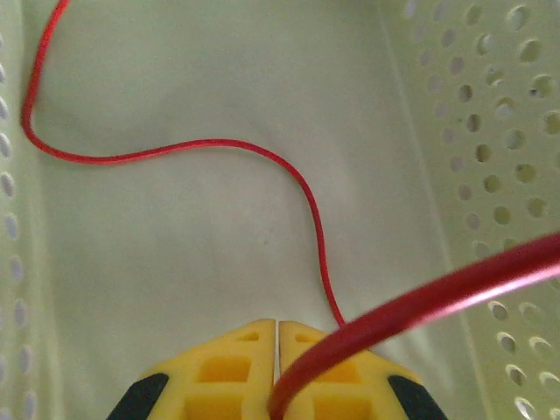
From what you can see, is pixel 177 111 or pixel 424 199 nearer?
pixel 177 111

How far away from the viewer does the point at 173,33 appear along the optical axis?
0.560 ft

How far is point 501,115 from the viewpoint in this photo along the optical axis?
0.147 meters

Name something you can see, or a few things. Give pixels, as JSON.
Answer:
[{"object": "red cable", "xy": [420, 302]}]

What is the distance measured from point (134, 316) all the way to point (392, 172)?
0.145 meters

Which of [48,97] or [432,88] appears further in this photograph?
[432,88]

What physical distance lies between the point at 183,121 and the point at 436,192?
0.137m

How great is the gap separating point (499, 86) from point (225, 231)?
13.5 cm

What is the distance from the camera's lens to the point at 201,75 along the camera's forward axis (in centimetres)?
17.0

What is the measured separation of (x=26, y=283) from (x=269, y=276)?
0.095 meters

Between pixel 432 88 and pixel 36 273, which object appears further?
pixel 432 88

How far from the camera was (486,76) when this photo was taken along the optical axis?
151 mm

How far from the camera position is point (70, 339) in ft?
0.437

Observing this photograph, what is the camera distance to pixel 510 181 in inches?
5.82

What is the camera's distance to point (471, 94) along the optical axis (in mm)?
159

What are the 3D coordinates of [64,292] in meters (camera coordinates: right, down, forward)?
(-0.084, 0.032, 0.136)

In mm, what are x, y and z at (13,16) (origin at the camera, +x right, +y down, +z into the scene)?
(-112, -84, 146)

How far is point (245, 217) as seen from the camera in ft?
0.530
